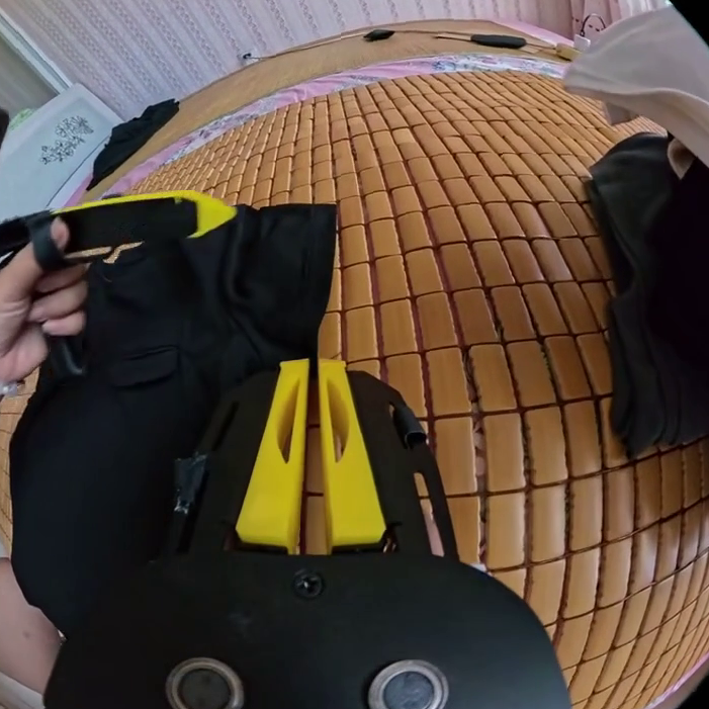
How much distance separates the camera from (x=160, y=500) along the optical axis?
0.17 meters

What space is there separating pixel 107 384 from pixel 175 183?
0.40 meters

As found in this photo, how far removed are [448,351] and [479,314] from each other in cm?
3.4

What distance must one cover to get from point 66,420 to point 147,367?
0.17 metres

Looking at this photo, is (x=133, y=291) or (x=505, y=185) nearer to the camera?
(x=505, y=185)

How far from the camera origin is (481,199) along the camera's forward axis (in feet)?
0.69

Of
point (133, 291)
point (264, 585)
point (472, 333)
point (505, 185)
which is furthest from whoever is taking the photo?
point (133, 291)

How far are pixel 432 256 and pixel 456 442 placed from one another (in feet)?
0.42

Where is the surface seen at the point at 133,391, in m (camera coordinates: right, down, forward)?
(-0.205, 0.035, 0.210)

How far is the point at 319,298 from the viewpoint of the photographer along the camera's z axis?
0.658ft

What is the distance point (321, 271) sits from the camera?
0.20 m

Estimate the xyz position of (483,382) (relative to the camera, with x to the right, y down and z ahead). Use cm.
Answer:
(7.4, 1.6, 15.5)

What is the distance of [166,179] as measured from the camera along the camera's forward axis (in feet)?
1.40

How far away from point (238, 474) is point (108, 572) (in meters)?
0.26

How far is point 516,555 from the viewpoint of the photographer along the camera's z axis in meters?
0.11

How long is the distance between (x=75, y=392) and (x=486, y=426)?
16.24 inches

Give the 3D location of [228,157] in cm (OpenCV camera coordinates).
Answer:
(-19.5, -32.9, 37.1)

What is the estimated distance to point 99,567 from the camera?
14.3cm

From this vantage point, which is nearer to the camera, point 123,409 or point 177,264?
point 123,409

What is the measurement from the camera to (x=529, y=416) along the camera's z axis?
141mm

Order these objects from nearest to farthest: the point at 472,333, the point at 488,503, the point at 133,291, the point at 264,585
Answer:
the point at 264,585, the point at 488,503, the point at 472,333, the point at 133,291

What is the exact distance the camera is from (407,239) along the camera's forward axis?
0.21m

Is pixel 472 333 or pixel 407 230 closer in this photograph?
pixel 472 333
